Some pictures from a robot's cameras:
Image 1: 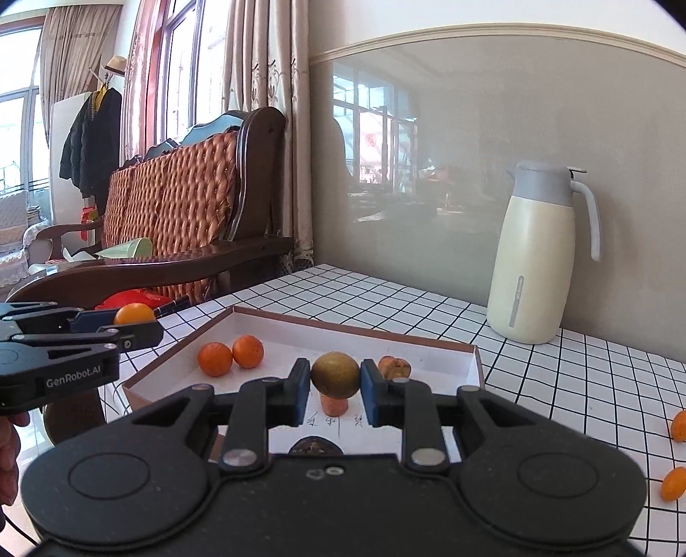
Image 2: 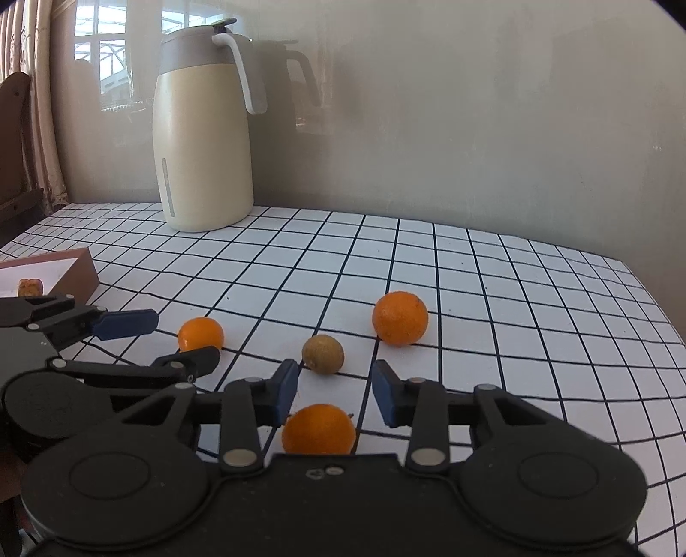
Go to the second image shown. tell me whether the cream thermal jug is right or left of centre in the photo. left
